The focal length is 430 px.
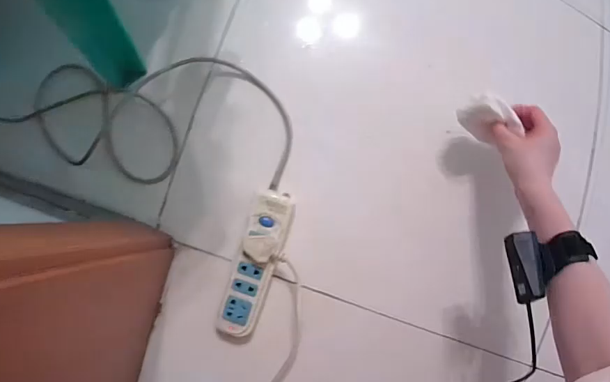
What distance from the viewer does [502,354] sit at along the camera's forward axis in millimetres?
551

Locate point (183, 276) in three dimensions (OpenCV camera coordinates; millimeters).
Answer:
(-163, 115, 554)

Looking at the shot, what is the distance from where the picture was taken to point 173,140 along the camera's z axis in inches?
22.40

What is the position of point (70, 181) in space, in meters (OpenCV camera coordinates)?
(-0.340, -0.022, 0.559)

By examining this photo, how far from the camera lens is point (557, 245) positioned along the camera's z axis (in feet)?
1.266

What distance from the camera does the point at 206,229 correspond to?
0.559 m

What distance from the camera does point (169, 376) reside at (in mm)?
538

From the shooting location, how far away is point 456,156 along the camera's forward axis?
559 mm

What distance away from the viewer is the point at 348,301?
0.567m

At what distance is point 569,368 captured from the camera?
33.0 centimetres

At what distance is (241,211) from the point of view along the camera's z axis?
0.556m
